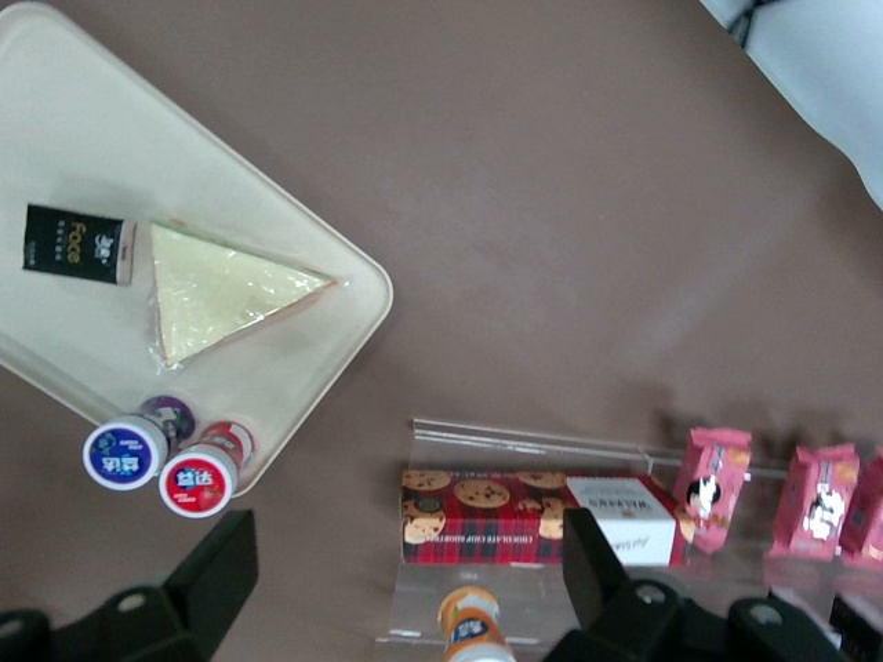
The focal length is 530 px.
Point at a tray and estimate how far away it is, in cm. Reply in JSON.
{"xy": [69, 138], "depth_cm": 43.6}
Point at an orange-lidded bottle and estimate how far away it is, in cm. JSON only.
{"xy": [472, 625], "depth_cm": 39.8}
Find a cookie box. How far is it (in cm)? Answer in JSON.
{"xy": [538, 517], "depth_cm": 41.7}
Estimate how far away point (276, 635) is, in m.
0.53
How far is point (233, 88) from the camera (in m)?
0.44
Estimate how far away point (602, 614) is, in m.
0.09
